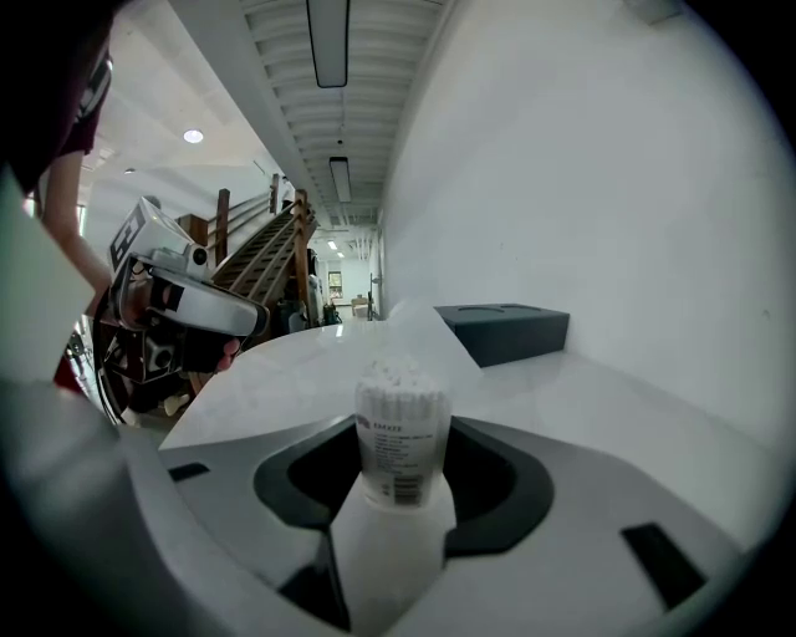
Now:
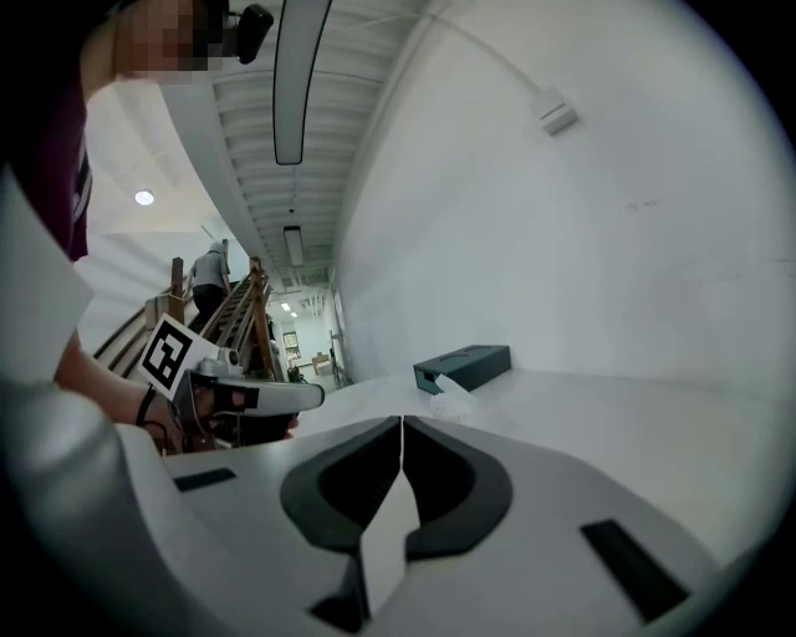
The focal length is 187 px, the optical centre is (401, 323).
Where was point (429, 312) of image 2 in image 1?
[468, 255]
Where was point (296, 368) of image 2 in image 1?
[333, 306]
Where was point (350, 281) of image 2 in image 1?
[394, 221]
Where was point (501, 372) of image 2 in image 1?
[547, 352]
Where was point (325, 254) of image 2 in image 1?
[375, 192]
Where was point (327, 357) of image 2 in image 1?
[366, 300]
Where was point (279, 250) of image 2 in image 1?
[326, 184]
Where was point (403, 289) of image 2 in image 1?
[444, 225]
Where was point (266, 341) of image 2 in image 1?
[304, 274]
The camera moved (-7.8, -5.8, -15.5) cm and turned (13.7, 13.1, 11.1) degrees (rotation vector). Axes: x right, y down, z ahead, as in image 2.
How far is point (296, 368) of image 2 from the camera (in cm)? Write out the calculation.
In image 1: (333, 306)
Lens distortion: too large to triangulate
Depth by eye ≈ 323.3 cm
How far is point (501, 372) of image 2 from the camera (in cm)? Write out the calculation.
In image 1: (547, 352)
Lens distortion: too large to triangulate
Depth by eye ≈ 46.9 cm
